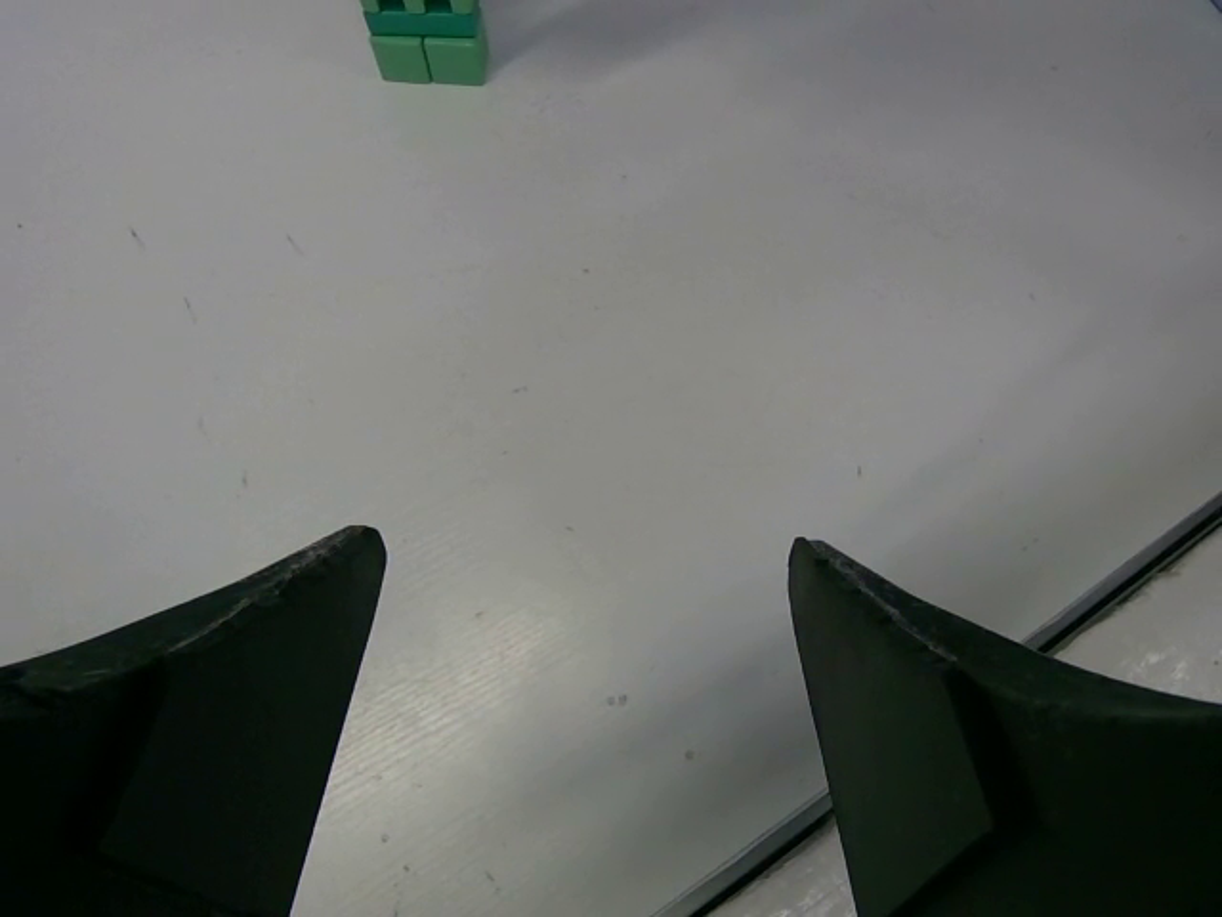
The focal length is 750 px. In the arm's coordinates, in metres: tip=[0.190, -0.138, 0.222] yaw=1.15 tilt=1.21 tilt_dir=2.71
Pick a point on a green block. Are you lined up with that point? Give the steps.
Green block: pixel (401, 58)
Going straight down, the gripper lands at: (583, 645)
Gap right in the picture ≈ -0.110 m
Gap up in the picture ≈ 0.322 m
Picture right, in the arm's axes = (cos(yaw), sin(yaw)) = (cos(1.15), sin(1.15)) = (0.408, 0.913)
Picture up, in the arm's axes = (-sin(yaw), cos(yaw)) = (-0.913, 0.408)
Move = gap right * picture right + gap up * picture up = -0.110 * (0.408, 0.913) + 0.322 * (-0.913, 0.408) = (-0.339, 0.031) m
New position = tip + move = (0.190, -0.138) + (-0.339, 0.031) = (-0.149, -0.107) m
Length of the move = sqrt((-0.339)^2 + 0.031^2) = 0.340 m
Lined up (within 0.02 m)? 0.340 >= 0.02, so no
